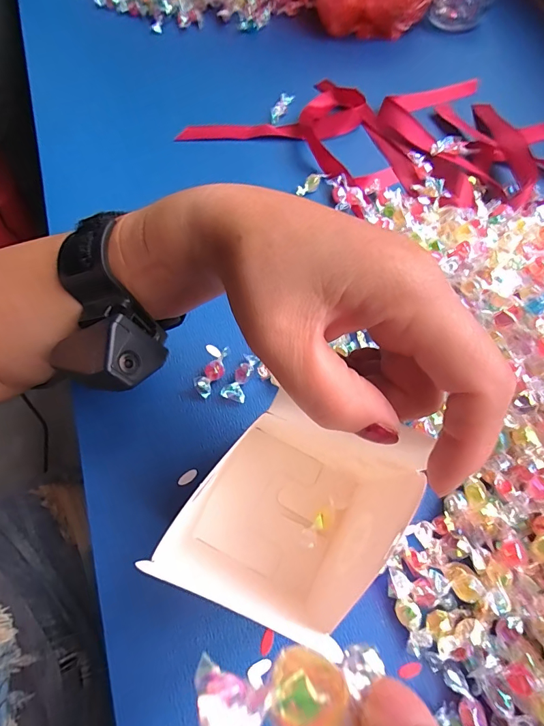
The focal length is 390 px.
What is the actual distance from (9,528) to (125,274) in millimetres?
388

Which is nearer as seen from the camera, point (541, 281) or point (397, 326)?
point (397, 326)

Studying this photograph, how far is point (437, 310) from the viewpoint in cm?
12.1

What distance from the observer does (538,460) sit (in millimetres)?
236

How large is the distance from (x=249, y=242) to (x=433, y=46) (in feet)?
1.711

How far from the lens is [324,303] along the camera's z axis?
13.0 cm

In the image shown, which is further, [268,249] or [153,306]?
[153,306]

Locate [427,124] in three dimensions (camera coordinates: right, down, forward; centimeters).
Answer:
(16.8, -25.7, 42.0)

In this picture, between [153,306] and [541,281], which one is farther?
[541,281]

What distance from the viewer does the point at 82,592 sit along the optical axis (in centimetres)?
41.9

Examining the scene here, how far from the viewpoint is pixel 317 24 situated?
0.482 meters

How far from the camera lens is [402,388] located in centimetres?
14.6

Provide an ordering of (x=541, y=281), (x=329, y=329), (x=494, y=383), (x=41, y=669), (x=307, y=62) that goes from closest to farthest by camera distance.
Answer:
1. (x=494, y=383)
2. (x=329, y=329)
3. (x=541, y=281)
4. (x=41, y=669)
5. (x=307, y=62)

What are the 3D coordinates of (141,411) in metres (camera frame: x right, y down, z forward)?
(-0.091, 0.034, 0.272)

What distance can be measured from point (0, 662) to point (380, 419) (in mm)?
256

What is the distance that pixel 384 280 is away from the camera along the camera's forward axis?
0.405ft

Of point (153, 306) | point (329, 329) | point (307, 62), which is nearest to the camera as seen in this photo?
point (329, 329)

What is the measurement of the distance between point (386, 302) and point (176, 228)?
9.8 cm

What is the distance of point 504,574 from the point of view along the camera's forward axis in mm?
222

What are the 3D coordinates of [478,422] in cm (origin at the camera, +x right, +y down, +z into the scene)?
(6.5, 1.9, 12.4)

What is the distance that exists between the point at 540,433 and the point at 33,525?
48.8 cm

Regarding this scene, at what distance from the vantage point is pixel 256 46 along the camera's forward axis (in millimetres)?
497

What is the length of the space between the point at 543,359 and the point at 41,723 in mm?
451
